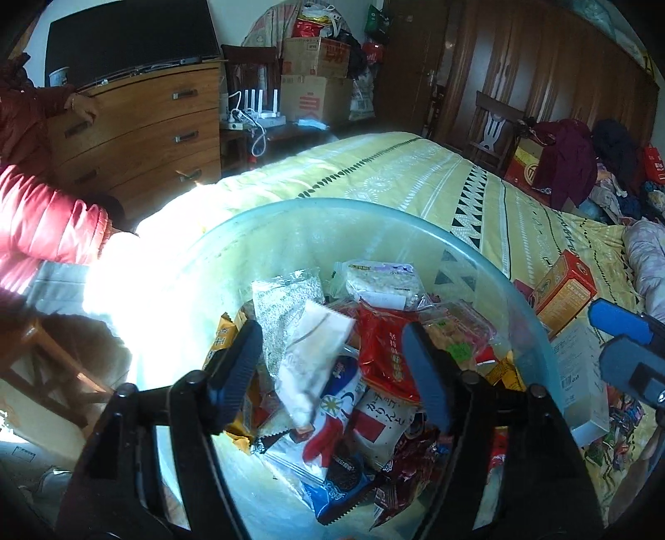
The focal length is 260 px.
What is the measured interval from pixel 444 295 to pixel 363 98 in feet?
6.300

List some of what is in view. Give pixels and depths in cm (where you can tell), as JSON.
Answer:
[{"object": "white packet", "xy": [312, 357], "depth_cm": 17.3}, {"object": "bed", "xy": [416, 175], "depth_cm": 72.1}, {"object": "orange box", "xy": [565, 287]}]

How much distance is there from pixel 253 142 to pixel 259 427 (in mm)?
1257

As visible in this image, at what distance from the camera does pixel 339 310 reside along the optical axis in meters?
0.212

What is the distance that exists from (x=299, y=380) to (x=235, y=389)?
0.092 meters

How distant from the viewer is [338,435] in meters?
0.141

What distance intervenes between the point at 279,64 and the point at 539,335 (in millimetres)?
1813

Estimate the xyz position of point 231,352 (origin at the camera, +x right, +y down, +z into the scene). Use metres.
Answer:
(-0.035, 0.033, 0.085)

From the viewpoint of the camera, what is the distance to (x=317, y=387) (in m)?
0.158

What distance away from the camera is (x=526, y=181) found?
1256 mm

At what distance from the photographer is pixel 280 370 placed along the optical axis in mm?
171

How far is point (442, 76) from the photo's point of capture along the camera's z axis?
163.5 centimetres

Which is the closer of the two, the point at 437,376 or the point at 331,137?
the point at 437,376

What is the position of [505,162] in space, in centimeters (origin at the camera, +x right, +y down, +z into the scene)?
(127.9, -73.4, 140.1)

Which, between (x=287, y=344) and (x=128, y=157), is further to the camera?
(x=128, y=157)

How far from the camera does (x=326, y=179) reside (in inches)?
22.96

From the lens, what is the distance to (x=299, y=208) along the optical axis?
0.858 feet

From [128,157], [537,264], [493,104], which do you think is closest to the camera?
[537,264]
